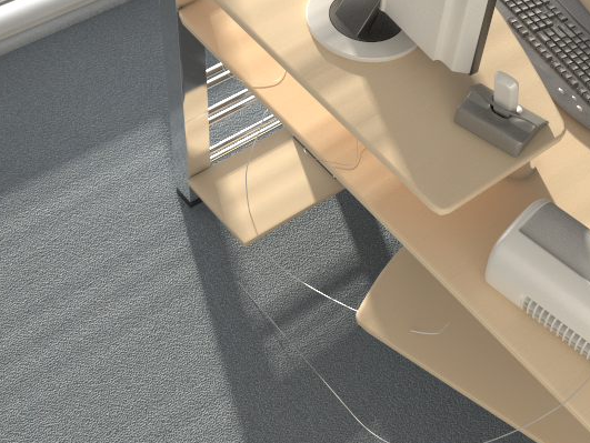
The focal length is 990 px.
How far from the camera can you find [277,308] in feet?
8.56

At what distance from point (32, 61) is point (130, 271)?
85cm

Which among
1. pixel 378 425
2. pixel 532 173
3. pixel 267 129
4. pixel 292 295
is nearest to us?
pixel 532 173

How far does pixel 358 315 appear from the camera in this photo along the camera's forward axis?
2.28 meters

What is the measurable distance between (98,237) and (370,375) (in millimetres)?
833

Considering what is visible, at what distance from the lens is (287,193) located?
2.66m

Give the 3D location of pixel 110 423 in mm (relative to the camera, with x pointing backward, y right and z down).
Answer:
(-2402, -437, 482)

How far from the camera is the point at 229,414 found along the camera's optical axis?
7.96 feet

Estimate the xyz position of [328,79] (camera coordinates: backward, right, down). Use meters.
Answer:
(-1.88, 0.06, -0.27)

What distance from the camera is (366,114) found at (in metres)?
1.83

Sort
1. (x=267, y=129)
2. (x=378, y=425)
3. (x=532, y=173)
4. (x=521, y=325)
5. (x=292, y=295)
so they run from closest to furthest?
(x=521, y=325) → (x=532, y=173) → (x=378, y=425) → (x=292, y=295) → (x=267, y=129)

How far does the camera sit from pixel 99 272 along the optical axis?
2.66m

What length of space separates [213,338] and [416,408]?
1.79ft

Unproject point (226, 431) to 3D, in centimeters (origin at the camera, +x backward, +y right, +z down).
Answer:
(-240, -16, 50)

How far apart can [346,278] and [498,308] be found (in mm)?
932

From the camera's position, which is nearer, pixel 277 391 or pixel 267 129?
pixel 277 391

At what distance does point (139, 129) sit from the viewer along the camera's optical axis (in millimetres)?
2961

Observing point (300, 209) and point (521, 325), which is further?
point (300, 209)

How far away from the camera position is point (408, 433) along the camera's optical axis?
2409mm

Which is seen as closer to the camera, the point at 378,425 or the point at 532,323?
the point at 532,323

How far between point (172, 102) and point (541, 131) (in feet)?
3.39

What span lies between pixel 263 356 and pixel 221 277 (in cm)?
27

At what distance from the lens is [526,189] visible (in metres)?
1.94
